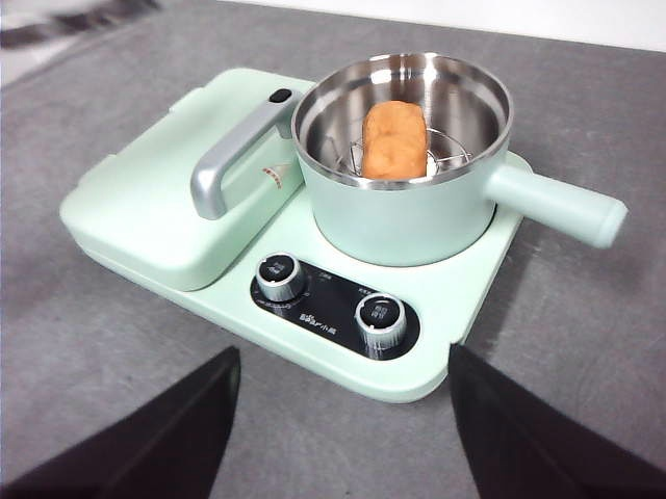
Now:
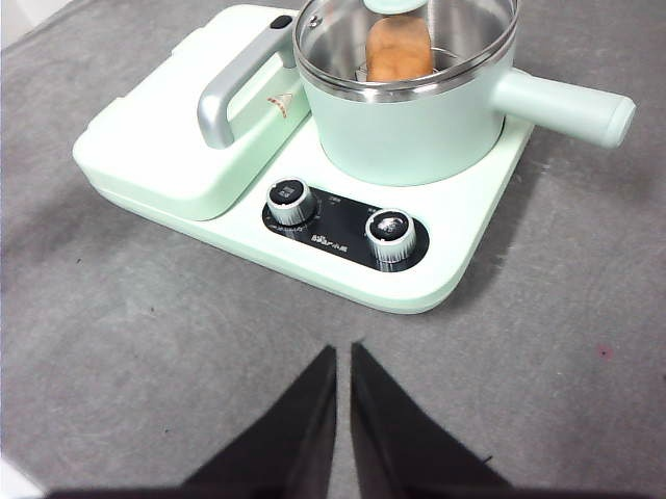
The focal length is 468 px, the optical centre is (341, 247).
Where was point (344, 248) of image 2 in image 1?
[333, 331]
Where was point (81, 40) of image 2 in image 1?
[80, 84]
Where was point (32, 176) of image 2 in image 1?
[17, 224]
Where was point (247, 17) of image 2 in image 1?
[247, 82]
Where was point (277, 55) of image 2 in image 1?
[274, 127]
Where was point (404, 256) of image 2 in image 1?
[394, 343]
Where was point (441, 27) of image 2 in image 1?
[438, 109]
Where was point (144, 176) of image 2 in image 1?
[131, 242]
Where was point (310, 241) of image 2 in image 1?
[298, 320]
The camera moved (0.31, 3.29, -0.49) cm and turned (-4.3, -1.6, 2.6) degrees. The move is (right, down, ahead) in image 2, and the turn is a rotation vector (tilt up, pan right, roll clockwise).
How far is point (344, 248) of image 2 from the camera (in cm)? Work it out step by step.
Same point in image 1: (333, 331)
Lens distortion: small
Without the rotation = (333, 331) rotated by (4.3, 1.6, -2.6) degrees = (349, 295)
Shift in y = 295 - 248 = 47 px
Pixels from centre = 295 - 247 = 48 px
Depth = (focal length * move down - pixels from centre * move ahead) / shift = (468 * 3.29 - 48 * (-0.49)) / 47 = (1539.72 - (-23.52)) / 47 = 1563.24 / 47 = 33.3 cm
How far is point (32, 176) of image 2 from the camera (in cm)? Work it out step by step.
Same point in image 1: (17, 224)
Lens distortion: small
Without the rotation = (17, 224) rotated by (4.3, 1.6, -2.6) degrees = (33, 204)
Shift in y = 204 - 176 = 28 px
Pixels from centre = 204 - 247 = -43 px
Depth = (focal length * move down - pixels from centre * move ahead) / shift = (468 * 3.29 - (-43) * (-0.49)) / 28 = (1539.72 - 21.07) / 28 = 1518.65 / 28 = 54.2 cm
